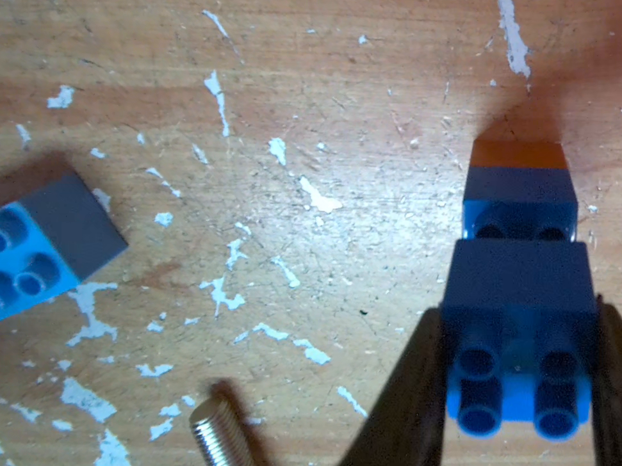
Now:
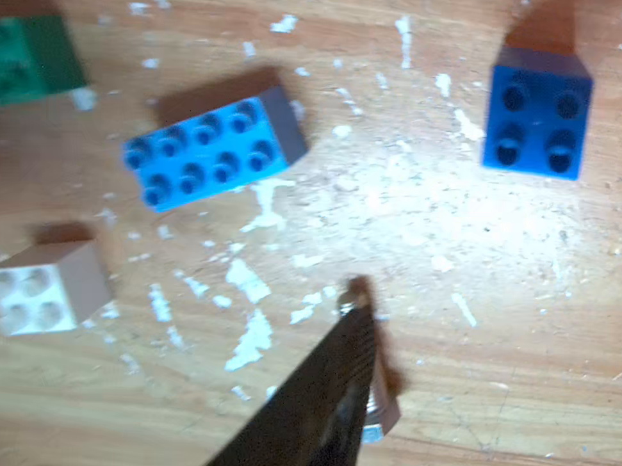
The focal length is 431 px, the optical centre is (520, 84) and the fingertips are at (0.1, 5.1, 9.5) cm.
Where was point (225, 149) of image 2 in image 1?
out of view
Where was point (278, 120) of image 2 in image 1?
[59, 223]
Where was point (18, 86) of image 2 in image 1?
out of view
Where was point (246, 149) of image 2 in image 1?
[19, 267]
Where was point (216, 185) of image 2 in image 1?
out of view
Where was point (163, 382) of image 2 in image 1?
out of view
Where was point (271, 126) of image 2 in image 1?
[45, 235]
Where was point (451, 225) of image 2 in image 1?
[320, 312]
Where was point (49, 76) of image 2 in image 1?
out of view
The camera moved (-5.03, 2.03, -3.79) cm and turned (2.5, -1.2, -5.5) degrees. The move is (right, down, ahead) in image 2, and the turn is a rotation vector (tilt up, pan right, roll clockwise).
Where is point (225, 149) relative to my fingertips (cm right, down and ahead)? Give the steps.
Match in image 1: out of view, so can't triangulate
Estimated depth ≈ 18.0 cm
Right of the camera ≈ -12.3 cm
Down from the camera ≈ 2.5 cm
Offset = (right, down, depth) − fingertips = (-12.3, 2.5, 18.0) − (0.1, 5.1, 9.5) = (-12.4, -2.6, 8.5) cm
Between the fingers? no
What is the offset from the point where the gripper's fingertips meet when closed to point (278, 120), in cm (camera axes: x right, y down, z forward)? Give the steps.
Match in image 1: (59, 223)
Lens distortion: small
Without the rotation = (59, 223) rotated by (-2.5, 1.2, 5.5) degrees = (60, 196)
Parallax in x = 60 − 278 = -218 px
Pixels from centre = 60 − 520 = -460 px
Depth = (focal length × move right − pixels from centre × move ahead) / parallax = (431 × (-5.03) − (-460) × (-3.79)) / (-218) = (-2167.93 − 1743.4) / (-218) = -3911.33 / (-218) = 17.9 cm
Right of the camera = (x − centre x) × depth / focal length = (278 − 520) × 17.9 / 431 = -10.1 cm
Down from the camera = (y − centre y) × depth / focal length = (120 − 84) × 17.9 / 431 = 1.5 cm
Offset = (right, down, depth) − fingertips = (-10.1, 1.5, 17.9) − (0.1, 5.1, 9.5) = (-10.2, -3.6, 8.4) cm
Between the fingers? no
